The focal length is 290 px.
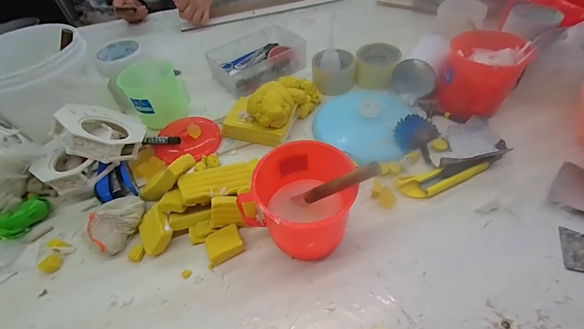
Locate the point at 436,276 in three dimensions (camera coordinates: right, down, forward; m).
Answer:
(0.175, 0.136, 0.348)

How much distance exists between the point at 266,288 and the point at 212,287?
68 mm

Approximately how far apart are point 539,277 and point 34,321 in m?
0.605

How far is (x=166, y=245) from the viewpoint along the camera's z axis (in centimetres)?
37.9

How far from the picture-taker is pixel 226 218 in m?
0.388

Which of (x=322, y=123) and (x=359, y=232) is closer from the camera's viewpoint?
(x=359, y=232)

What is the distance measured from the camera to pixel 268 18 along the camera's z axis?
855 millimetres

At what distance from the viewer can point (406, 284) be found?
344 mm

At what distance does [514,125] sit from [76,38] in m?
0.725

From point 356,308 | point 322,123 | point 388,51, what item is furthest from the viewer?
point 388,51

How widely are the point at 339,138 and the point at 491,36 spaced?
302 millimetres

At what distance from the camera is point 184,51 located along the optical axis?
0.836 meters

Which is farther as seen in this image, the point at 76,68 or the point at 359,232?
the point at 76,68

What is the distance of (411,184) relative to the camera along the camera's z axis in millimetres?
423

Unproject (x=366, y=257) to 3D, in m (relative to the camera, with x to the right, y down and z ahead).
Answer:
(0.096, 0.120, 0.368)

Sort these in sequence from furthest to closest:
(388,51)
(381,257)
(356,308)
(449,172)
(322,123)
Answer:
(388,51) → (322,123) → (449,172) → (381,257) → (356,308)

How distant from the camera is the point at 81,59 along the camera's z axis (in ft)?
1.497

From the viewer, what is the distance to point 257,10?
88.3cm

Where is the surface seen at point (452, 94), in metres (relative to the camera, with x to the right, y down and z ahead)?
(0.279, -0.122, 0.498)

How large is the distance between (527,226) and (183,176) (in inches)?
18.13

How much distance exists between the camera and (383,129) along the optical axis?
49.3 cm

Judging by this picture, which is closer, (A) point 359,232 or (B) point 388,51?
(A) point 359,232

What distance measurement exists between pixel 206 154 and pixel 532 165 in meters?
0.514
